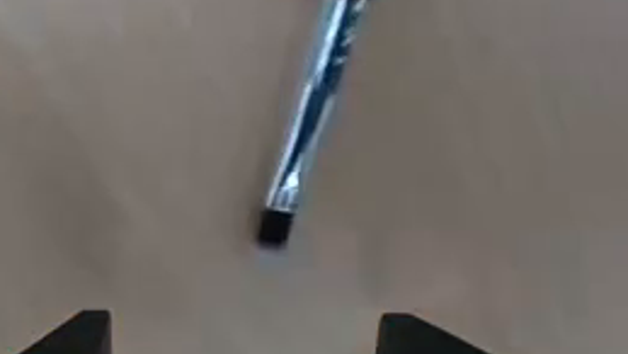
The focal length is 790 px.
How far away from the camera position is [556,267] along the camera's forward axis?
0.411ft

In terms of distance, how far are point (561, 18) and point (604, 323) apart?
4.8 cm

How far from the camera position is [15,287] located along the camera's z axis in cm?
11.6

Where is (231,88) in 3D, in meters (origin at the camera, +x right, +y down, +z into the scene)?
(-0.012, -0.012, 0.111)

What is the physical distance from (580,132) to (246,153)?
47 mm

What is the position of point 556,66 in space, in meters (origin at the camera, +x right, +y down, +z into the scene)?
(0.032, -0.015, 0.116)

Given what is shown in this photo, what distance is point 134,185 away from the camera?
0.113 meters

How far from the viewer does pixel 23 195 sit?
112 millimetres

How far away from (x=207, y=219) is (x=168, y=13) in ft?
0.100

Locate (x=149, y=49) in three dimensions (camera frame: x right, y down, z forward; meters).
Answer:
(-0.023, -0.018, 0.108)

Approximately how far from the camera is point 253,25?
10.8 cm

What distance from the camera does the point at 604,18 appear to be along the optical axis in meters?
0.115

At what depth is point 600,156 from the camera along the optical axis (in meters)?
0.121

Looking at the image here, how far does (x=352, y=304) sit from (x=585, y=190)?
3.7 cm

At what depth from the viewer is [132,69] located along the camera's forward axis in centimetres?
10.8

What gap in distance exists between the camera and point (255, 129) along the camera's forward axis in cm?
11.3

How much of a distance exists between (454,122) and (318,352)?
41 mm

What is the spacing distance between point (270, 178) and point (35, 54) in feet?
0.125
